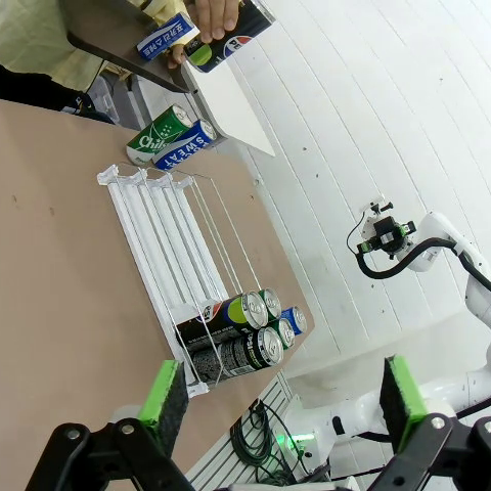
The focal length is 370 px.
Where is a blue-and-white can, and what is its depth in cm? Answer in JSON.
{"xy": [202, 133], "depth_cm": 66.8}
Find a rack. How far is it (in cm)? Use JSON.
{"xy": [172, 255], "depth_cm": 64.0}
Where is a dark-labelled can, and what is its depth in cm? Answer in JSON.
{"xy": [240, 316], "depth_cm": 49.2}
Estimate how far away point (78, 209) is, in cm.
50.0
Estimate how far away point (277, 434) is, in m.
0.938
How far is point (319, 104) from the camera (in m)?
1.914
